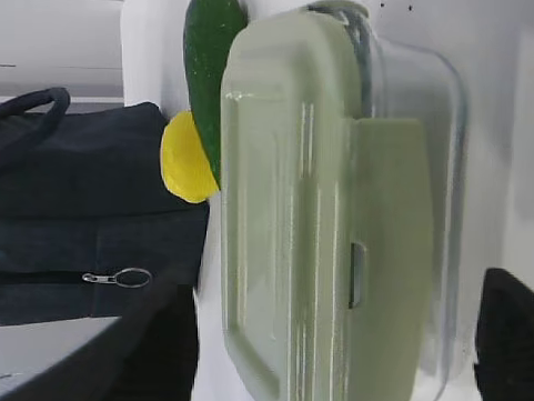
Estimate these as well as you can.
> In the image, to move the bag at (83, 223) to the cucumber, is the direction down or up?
up
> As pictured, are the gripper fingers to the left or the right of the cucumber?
right
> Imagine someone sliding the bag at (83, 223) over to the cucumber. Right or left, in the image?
right
